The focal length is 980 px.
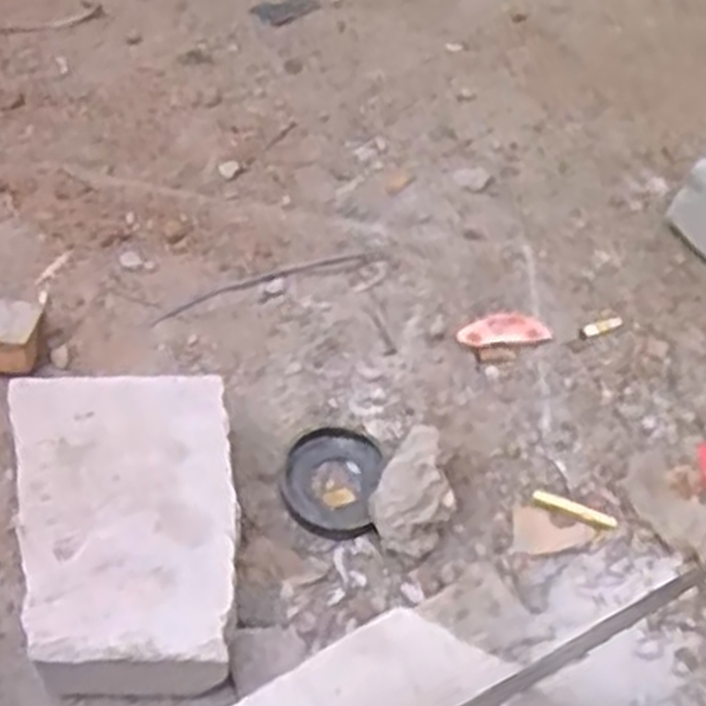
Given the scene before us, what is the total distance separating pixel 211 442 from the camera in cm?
67.8

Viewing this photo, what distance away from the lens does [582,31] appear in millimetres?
1104

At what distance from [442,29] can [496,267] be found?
344mm

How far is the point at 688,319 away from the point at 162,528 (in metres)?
0.478

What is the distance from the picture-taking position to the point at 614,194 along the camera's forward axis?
0.949m

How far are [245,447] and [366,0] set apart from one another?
588 mm

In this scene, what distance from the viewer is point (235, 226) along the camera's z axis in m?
0.903

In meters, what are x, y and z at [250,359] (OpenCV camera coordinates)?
(-0.088, 0.005, 0.821)

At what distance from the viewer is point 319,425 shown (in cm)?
78.5

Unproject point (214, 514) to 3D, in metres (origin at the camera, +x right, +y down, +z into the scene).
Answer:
(-0.093, 0.106, 0.650)

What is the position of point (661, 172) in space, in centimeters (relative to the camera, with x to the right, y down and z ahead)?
(28.3, -17.3, 96.7)

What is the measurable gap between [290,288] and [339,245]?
6.7 cm

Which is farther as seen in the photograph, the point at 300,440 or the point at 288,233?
the point at 288,233

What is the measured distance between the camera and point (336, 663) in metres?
0.541

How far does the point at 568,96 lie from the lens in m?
1.033

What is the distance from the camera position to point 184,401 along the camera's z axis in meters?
0.696

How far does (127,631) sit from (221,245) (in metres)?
0.396

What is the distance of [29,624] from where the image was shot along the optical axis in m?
0.601

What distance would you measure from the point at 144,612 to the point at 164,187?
459mm
